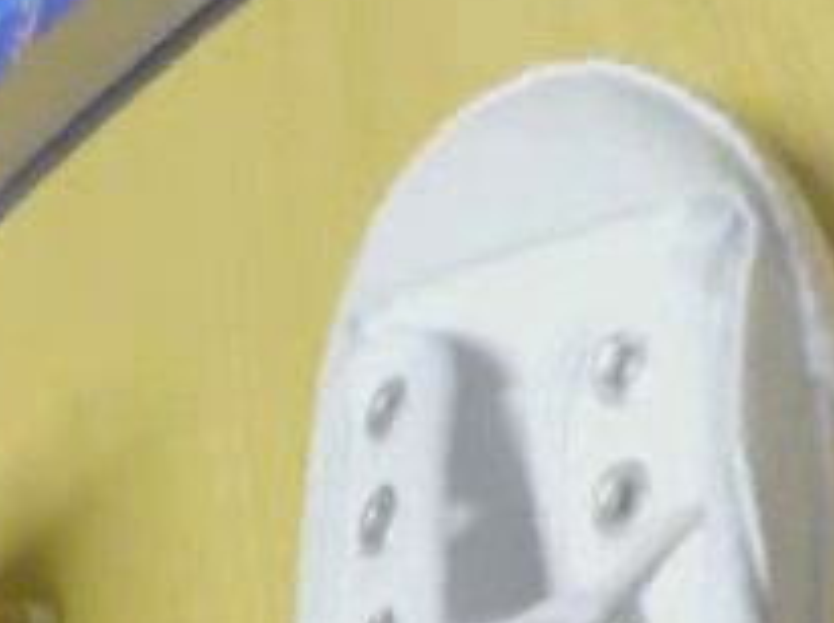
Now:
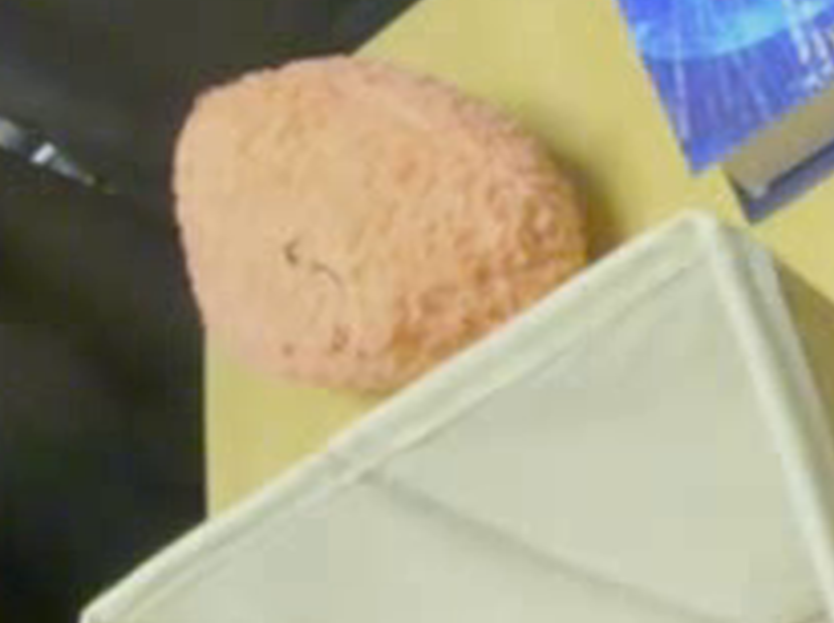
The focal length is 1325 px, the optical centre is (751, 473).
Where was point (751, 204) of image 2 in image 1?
out of view
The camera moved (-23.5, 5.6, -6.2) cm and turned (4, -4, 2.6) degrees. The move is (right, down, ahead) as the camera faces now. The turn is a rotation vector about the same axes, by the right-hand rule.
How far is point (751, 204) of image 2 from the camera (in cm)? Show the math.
Match in image 1: out of view, so can't triangulate
Estimated depth ≈ 45.8 cm
